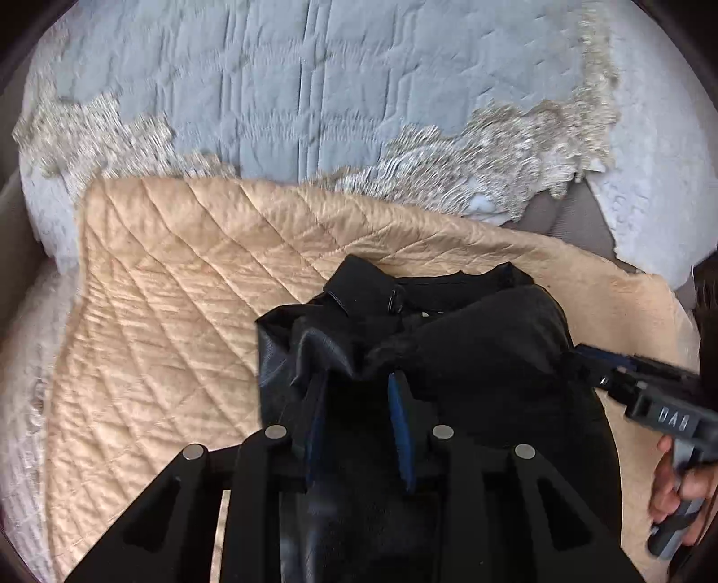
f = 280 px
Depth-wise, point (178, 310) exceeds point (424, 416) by 3 in.
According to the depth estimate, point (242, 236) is 7 in from the camera.
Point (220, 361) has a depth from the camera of 6 in.
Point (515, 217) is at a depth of 9 in.
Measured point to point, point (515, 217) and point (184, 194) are 11 in apart.
